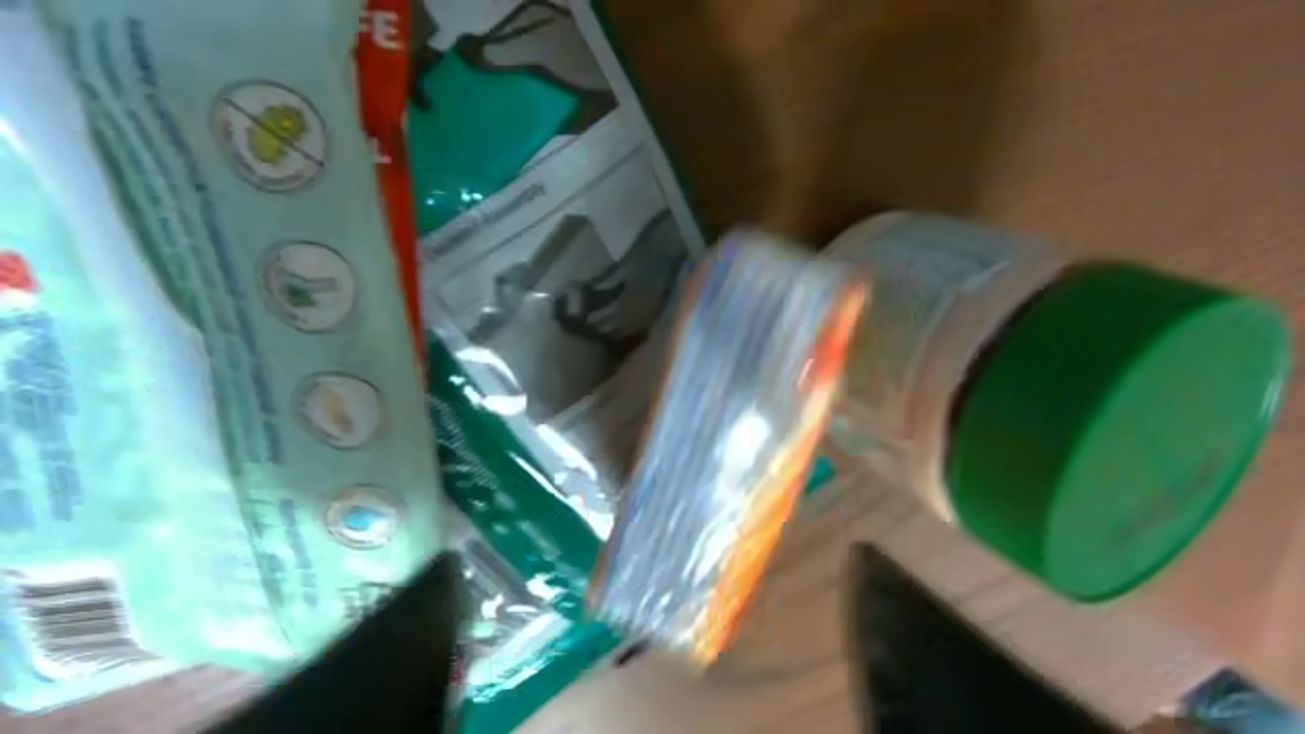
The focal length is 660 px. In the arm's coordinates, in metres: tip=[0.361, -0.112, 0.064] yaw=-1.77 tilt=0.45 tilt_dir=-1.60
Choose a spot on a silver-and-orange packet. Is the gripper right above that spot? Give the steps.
Silver-and-orange packet: pixel (726, 449)
Where the gripper would land: (529, 434)
Offset right in the image ≈ 0.024 m
Offset up in the image ≈ 0.011 m (as if seen from straight overhead; perspective puts the point's pixel below the landing spot)
Image right, in the arm's axes = (cos(yaw), sin(yaw)) = (cos(-1.77), sin(-1.77)) = (-0.198, -0.980)
Image up, in the arm's axes = (-sin(yaw), cos(yaw)) = (0.980, -0.198)
Move = offset right × image right + offset up × image up = 0.024 × (-0.198, -0.980) + 0.011 × (0.980, -0.198) = (0.006, -0.026) m
Goal = tip + move = (0.361, -0.112) + (0.006, -0.026) = (0.367, -0.138) m
Length of the move = √(0.006² + (-0.026)²) = 0.027 m
Lined up (within 0.02 m)? 0.027 ≥ 0.02, so no
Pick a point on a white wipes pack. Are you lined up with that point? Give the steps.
White wipes pack: pixel (186, 349)
Where the gripper would land: (529, 434)
Offset right in the image ≈ -0.054 m
Offset up in the image ≈ 0.036 m
Image right, in the arm's axes = (cos(yaw), sin(yaw)) = (cos(-1.77), sin(-1.77)) = (-0.198, -0.980)
Image up, in the arm's axes = (-sin(yaw), cos(yaw)) = (0.980, -0.198)
Move = offset right × image right + offset up × image up = -0.054 × (-0.198, -0.980) + 0.036 × (0.980, -0.198) = (0.046, 0.046) m
Goal = tip + move = (0.361, -0.112) + (0.046, 0.046) = (0.407, -0.066) m
Length of the move = √(0.046² + 0.046²) = 0.065 m
Lined up (within 0.02 m)? 0.065 ≥ 0.02, so no
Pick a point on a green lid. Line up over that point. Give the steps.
Green lid: pixel (1102, 427)
Where the gripper would land: (529, 434)
Offset right in the image ≈ 0.081 m
Offset up in the image ≈ 0.017 m
Image right, in the arm's axes = (cos(yaw), sin(yaw)) = (cos(-1.77), sin(-1.77)) = (-0.198, -0.980)
Image up, in the arm's axes = (-sin(yaw), cos(yaw)) = (0.980, -0.198)
Move = offset right × image right + offset up × image up = 0.081 × (-0.198, -0.980) + 0.017 × (0.980, -0.198) = (0.001, -0.083) m
Goal = tip + move = (0.361, -0.112) + (0.001, -0.083) = (0.362, -0.195) m
Length of the move = √(0.001² + (-0.083)²) = 0.083 m
Lined up before moving (within 0.02 m)? 0.083 ≥ 0.02, so no
